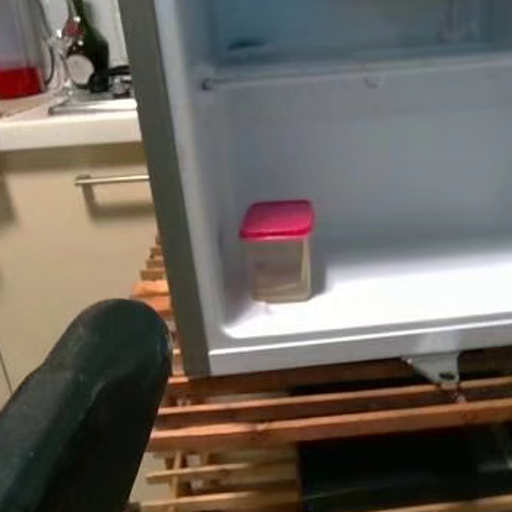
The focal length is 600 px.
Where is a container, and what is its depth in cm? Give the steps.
Location: (277, 247)
Opposite edges: (246, 250), (310, 250)
Apparent size = 310 - 246 = 64 px
Physical size: about 5.4 cm
Distance from the camera = focal length * physical size / apparent size = 600 * 5.4 / 64 = 50.6 cm
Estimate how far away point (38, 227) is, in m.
0.843
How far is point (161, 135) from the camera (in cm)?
40.0
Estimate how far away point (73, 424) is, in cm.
6.7
